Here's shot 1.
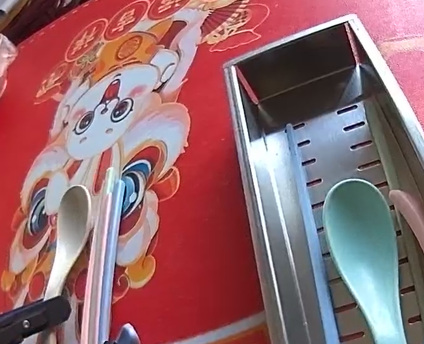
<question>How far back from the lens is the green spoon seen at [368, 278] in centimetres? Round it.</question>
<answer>Roughly 18cm</answer>
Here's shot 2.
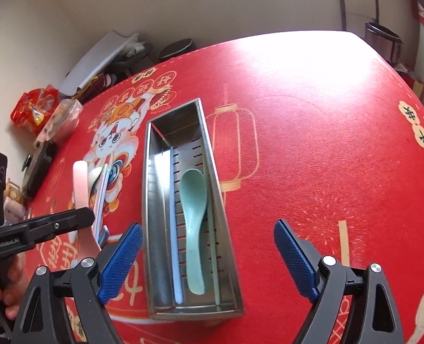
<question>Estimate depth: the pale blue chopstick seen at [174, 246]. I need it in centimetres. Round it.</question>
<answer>Roughly 21cm</answer>
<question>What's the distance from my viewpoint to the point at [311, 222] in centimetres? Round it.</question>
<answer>Roughly 17cm</answer>
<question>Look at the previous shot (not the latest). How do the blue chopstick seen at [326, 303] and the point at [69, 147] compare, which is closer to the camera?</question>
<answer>The blue chopstick seen at [326, 303]</answer>
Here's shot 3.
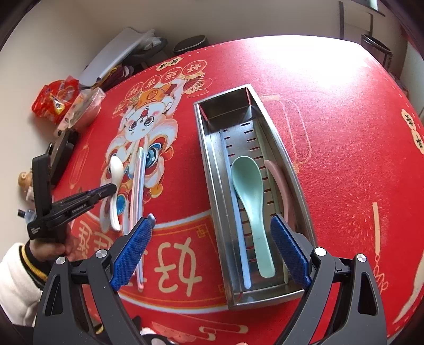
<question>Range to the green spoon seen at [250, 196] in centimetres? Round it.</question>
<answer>Roughly 19cm</answer>
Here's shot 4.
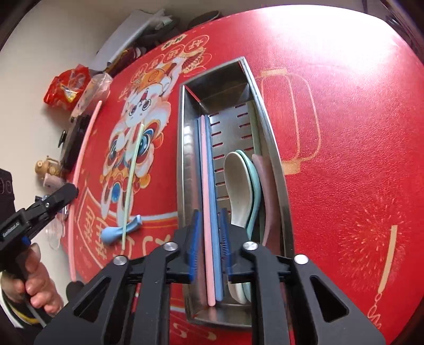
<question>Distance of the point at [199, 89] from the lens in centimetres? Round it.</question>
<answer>Roughly 21cm</answer>
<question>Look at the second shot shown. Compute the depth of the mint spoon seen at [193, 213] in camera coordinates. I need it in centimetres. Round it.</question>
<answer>Roughly 21cm</answer>
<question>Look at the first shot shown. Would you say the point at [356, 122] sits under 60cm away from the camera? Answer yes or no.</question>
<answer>Yes</answer>
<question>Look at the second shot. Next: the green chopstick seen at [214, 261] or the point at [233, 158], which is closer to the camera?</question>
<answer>The green chopstick seen at [214, 261]</answer>
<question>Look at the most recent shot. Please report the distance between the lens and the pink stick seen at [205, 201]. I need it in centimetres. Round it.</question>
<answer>Roughly 17cm</answer>
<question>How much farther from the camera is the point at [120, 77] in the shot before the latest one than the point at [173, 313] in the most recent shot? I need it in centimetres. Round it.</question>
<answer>52cm</answer>
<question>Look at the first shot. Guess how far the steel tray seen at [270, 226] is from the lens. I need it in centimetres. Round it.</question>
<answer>Roughly 20cm</answer>
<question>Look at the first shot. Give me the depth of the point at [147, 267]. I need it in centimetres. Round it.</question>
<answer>Roughly 27cm</answer>
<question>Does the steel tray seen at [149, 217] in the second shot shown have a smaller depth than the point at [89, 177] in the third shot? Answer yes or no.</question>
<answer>Yes</answer>
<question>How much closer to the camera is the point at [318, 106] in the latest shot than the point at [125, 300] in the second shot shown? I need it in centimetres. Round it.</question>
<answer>5cm</answer>
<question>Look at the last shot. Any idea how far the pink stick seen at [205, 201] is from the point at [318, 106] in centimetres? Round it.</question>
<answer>Roughly 17cm</answer>
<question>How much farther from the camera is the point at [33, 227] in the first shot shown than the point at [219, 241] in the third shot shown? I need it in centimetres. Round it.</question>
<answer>21cm</answer>
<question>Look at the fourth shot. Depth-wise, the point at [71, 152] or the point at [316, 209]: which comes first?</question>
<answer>The point at [316, 209]</answer>
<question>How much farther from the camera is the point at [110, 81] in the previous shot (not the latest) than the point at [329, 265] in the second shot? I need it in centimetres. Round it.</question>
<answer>59cm</answer>
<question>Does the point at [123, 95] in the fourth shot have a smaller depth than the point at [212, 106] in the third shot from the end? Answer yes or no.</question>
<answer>No</answer>
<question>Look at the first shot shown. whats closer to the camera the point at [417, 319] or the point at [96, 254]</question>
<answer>The point at [417, 319]</answer>
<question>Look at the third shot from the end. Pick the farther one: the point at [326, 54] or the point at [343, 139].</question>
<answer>The point at [326, 54]</answer>
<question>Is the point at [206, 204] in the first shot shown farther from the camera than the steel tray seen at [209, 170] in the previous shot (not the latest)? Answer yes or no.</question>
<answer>Yes</answer>
